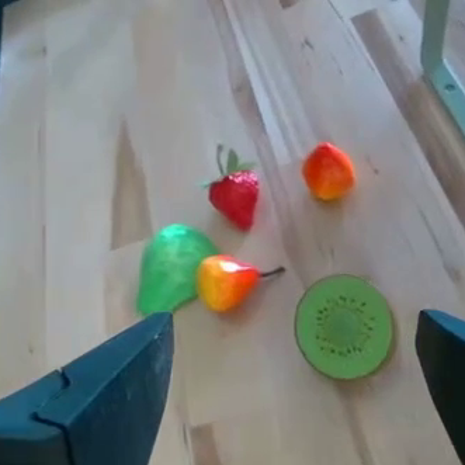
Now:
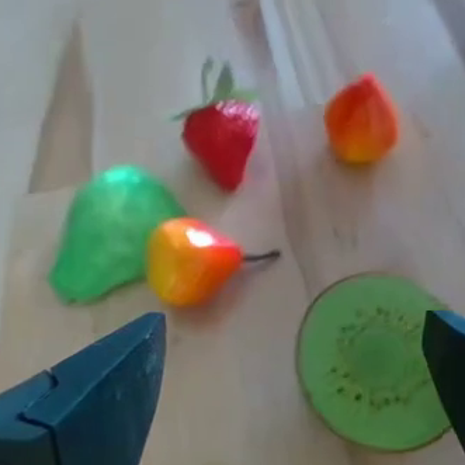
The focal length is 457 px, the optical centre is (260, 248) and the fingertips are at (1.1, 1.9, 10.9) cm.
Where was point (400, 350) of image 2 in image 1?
[353, 320]
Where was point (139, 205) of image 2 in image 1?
[187, 249]
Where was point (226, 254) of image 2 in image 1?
[248, 275]
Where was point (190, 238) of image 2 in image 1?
[222, 267]
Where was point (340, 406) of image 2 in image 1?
[323, 358]
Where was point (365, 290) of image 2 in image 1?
[332, 285]
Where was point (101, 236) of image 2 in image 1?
[166, 273]
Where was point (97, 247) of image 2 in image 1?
[164, 281]
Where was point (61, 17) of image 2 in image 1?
[111, 120]
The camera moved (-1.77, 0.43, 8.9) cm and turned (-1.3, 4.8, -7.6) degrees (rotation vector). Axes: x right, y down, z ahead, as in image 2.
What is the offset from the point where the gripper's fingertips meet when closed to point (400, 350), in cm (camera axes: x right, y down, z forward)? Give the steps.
Same point in image 1: (353, 320)
Lens distortion: small
Without the rotation = (353, 320) rotated by (1.3, -4.8, 7.6) degrees = (304, 318)
Parallax in x = 304 - 400 = -96 px
Pixels from centre = 304 - 260 = 44 px
Depth = (focal length × move right - pixels from centre × move ahead) / parallax = (457 × (-1.77) - 44 × 8.9) / (-96) = (-808.89 - 391.6) / (-96) = -1200.49 / (-96) = 12.5 cm
Right of the camera = (x - centre x) × depth / focal length = (400 - 260) × 12.5 / 457 = 3.8 cm
Down from the camera = (y - centre y) × depth / focal length = (350 - 248) × 12.5 / 457 = 2.8 cm
From the fingertips = (right, down, depth) - fingertips = (3.8, 2.8, 12.5) - (1.1, 1.9, 10.9) = (2.7, 0.9, 1.6) cm
If I closed now, would that point be between the fingertips? maybe
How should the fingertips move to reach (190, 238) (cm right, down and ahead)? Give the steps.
Same point in image 1: (222, 267)
Lens distortion: small, but the shift is too small to rely on once the turn is undone
Depth by eye ≈ 15.8 cm
Right of the camera = (x - centre x) × depth / focal length = (190 - 260) × 15.8 / 457 = -2.4 cm
Down from the camera = (y - centre y) × depth / focal length = (238 - 248) × 15.8 / 457 = -0.3 cm
From the fingertips = (right, down, depth) - fingertips = (-2.4, -0.3, 15.8) - (1.1, 1.9, 10.9) = (-3.5, -2.2, 4.9) cm
If I closed now, would that point be between the fingertips? no
